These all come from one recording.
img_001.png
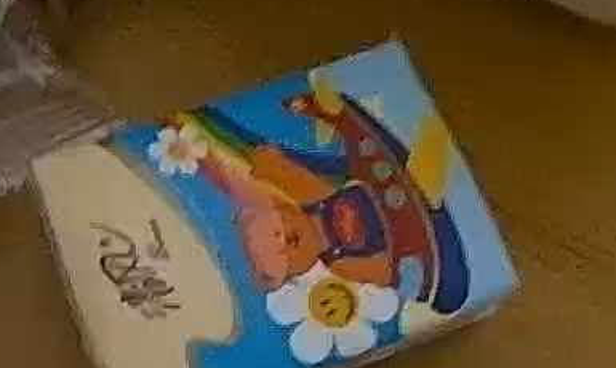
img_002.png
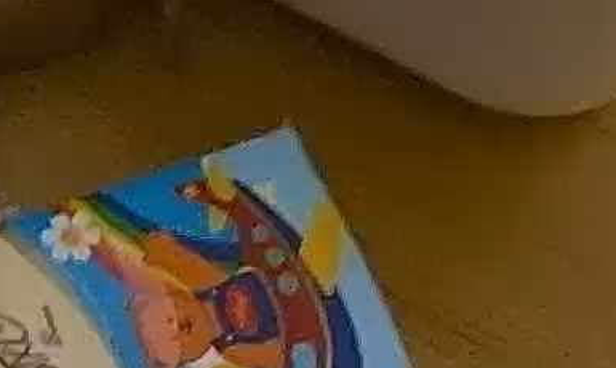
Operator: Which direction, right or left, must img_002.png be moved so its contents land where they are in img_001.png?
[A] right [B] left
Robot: A
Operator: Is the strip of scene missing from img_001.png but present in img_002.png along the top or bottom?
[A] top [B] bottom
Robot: A
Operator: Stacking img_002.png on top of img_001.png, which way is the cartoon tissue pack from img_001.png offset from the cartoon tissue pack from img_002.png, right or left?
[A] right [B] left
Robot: A
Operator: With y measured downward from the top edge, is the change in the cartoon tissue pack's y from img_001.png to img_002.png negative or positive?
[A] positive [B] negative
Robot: A
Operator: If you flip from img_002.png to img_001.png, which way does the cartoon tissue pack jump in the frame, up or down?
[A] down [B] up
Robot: B
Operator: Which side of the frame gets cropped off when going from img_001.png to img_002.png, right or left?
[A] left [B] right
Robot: A
